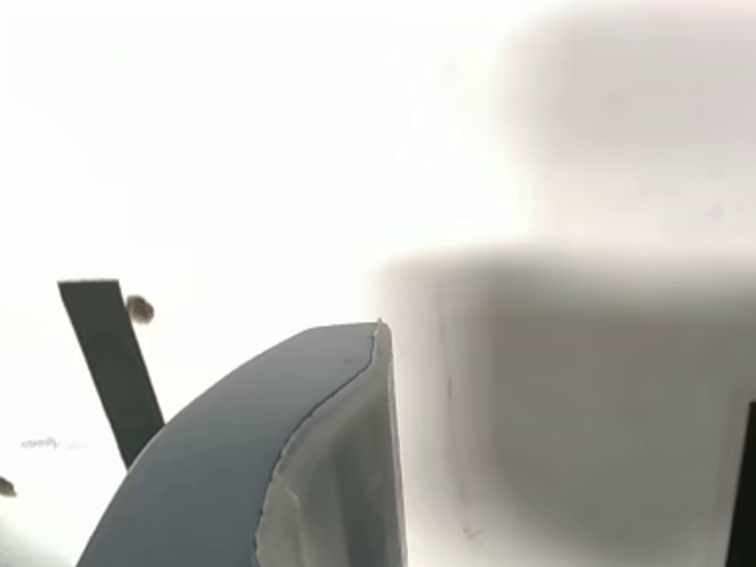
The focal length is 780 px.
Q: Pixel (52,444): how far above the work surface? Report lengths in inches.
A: around 0.0 in
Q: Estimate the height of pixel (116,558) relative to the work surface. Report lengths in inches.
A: around 5.3 in
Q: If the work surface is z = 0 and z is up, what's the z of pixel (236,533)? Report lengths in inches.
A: around 5.2 in
